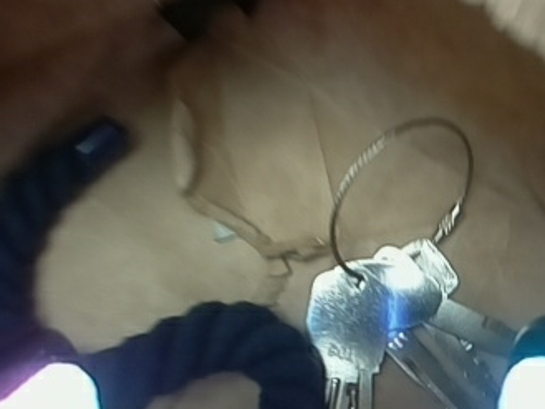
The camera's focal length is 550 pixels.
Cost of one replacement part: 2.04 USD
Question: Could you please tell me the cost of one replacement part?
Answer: One replacement part costs 2.04 USD.

Question: Work out how far the silver keys at (381,325) is from the camera's viewpoint. [cm] No need to be exact. Digits only.
Answer: 16

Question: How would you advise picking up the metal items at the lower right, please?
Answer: Grip the wire loop gently and lift.

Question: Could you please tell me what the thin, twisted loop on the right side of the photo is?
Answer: It is a wire key ring.

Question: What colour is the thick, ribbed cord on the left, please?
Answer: The cord is dark navy blue.

